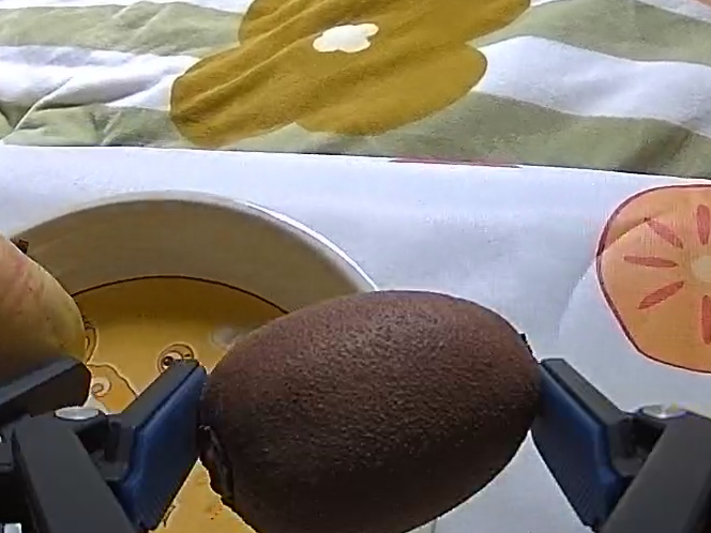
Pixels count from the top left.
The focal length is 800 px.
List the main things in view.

Kiwi, gripper jaws, bowl, part of a yellowish object, patterned fabric

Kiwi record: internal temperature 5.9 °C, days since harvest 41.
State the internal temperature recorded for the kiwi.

The kiwi's recorded internal temperature is 5.9 °C.

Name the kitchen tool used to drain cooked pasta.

A colander

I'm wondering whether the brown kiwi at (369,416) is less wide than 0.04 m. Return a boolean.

False

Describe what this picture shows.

A gripper with blue pads holds a brown kiwi in front of a round bowl on a white surface, with a striped, flowered fabric behind it.

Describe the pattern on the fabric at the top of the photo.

It has green and white stripes with a large mustard-yellow flower that has a white center.

